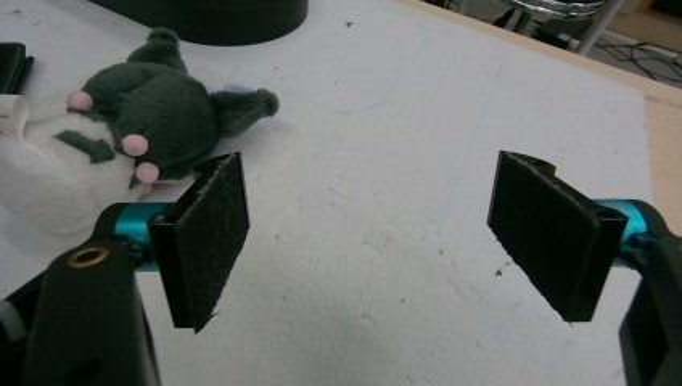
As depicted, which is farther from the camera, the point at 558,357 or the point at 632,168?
the point at 632,168

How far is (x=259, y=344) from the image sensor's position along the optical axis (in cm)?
14.6

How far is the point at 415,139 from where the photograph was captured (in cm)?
23.8

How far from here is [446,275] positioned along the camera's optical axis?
0.574 ft

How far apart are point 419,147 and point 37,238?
0.214 m

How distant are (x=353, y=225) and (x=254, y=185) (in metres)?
0.060

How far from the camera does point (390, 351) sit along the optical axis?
150 mm

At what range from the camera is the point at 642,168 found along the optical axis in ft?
0.800

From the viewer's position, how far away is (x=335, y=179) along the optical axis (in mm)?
208

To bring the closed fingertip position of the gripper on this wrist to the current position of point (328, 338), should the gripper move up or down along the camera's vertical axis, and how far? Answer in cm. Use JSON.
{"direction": "down", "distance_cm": 5.6}

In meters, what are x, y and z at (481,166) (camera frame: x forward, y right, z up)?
(0.228, 0.092, 0.017)

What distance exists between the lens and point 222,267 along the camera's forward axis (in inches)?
3.57

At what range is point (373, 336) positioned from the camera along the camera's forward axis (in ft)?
0.501

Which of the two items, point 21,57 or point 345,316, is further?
point 21,57

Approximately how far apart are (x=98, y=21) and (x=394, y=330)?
331 mm

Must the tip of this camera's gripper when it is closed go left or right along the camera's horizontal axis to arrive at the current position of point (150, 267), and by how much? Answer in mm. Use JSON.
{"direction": "left", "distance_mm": 52}

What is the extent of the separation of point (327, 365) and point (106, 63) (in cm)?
25.9

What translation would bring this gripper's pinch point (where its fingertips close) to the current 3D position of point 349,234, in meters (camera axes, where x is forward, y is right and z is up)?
(0.073, -0.004, -0.015)

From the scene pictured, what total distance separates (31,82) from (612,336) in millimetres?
370

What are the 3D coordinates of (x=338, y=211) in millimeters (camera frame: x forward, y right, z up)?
(193, -1, -10)

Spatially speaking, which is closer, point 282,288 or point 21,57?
point 282,288

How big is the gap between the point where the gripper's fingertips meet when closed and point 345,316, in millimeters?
67

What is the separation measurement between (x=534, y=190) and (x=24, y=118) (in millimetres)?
180

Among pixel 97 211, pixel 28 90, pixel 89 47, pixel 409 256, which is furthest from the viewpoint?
pixel 89 47

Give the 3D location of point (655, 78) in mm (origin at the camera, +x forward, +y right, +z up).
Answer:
(1621, 1469, 534)

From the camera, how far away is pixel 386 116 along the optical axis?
0.820 feet

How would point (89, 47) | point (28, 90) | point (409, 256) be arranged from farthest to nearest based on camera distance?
point (89, 47) → point (28, 90) → point (409, 256)
